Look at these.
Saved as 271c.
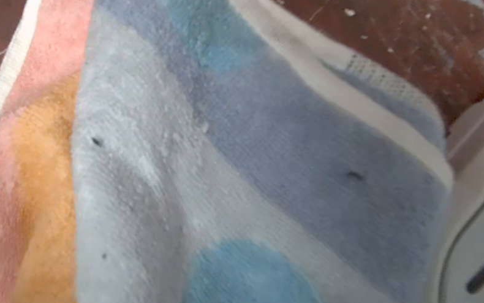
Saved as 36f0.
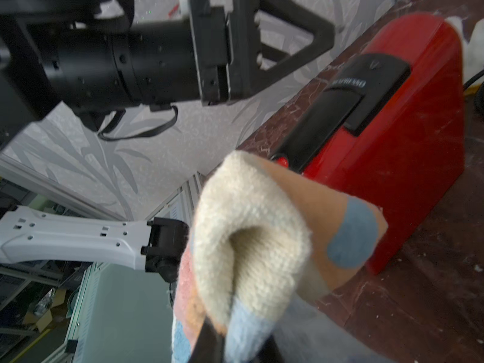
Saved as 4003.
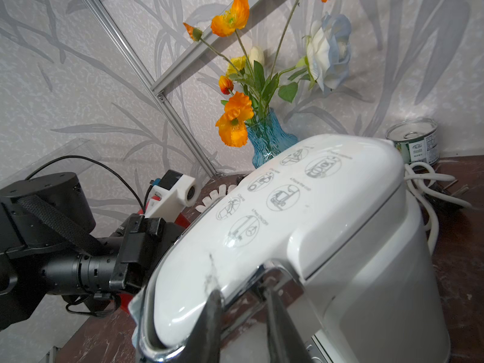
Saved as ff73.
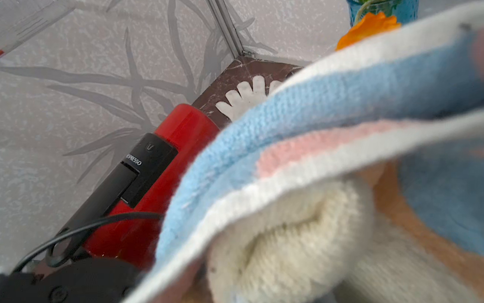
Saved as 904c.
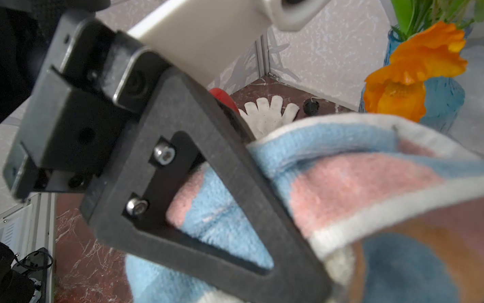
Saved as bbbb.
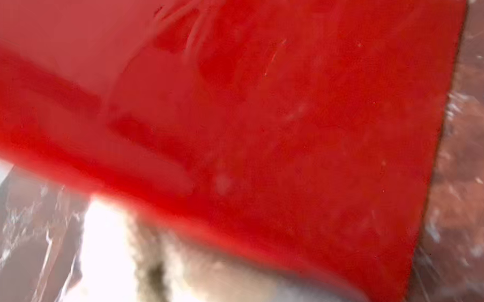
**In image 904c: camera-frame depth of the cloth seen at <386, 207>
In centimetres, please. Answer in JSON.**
{"value_cm": 6.6}

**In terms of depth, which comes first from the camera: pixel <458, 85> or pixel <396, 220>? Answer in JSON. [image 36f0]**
{"value": "pixel <458, 85>"}

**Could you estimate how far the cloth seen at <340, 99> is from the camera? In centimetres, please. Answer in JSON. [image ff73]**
{"value_cm": 5.6}

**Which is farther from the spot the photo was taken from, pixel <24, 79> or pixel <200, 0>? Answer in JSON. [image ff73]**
{"value": "pixel <200, 0>"}

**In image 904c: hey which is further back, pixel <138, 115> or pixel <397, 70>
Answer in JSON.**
{"value": "pixel <397, 70>"}

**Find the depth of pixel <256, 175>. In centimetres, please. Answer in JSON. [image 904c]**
{"value_cm": 7.1}

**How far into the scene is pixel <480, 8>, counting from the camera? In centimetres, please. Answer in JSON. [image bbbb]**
{"value_cm": 13.1}

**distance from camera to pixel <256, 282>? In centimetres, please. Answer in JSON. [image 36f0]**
{"value_cm": 6.1}

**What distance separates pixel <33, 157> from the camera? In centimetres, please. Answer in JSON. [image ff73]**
{"value_cm": 54.0}

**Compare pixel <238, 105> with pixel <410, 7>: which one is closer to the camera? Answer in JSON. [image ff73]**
{"value": "pixel <410, 7>"}

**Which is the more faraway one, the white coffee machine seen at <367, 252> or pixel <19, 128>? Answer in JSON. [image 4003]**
{"value": "pixel <19, 128>"}

